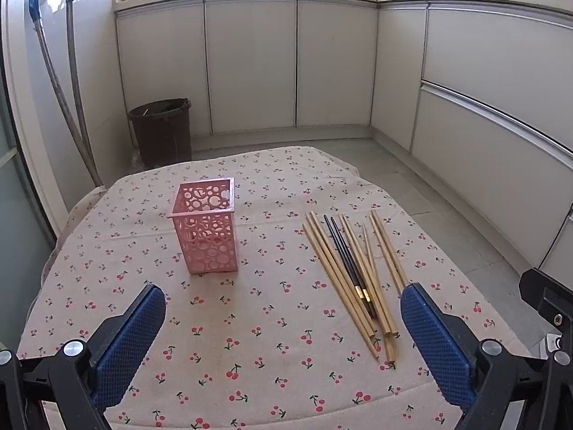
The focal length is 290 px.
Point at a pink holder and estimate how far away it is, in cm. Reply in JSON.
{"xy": [206, 224], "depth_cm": 32.5}
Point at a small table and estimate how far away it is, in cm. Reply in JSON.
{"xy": [238, 371], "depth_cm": 25.5}
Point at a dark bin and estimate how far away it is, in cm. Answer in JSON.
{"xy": [162, 130], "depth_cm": 98.6}
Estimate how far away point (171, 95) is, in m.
1.177
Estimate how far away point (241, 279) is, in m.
0.363
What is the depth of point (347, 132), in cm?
147.6
